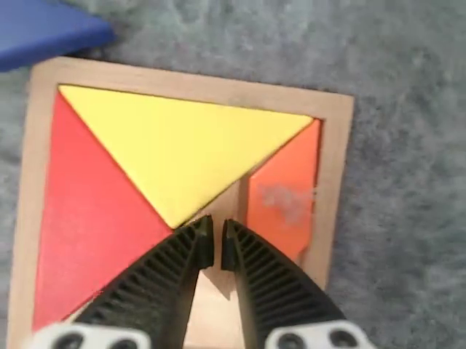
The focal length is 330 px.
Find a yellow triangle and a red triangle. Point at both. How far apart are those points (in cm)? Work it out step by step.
Yellow triangle: at (179, 145), depth ≈ 12.8 cm
Red triangle: at (88, 219), depth ≈ 12.7 cm
Gap across the image ≈ 4.5 cm
Depth gap = 12.8 - 12.7 = 0.1 cm
Total distance = √(gap across the image² + depth gap²) = √(4.5² + 0.1²) = 4.5 cm
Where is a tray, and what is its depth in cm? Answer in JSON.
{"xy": [218, 86], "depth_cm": 12.8}
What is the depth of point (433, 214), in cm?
14.0
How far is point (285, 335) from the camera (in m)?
0.07
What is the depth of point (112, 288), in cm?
8.8
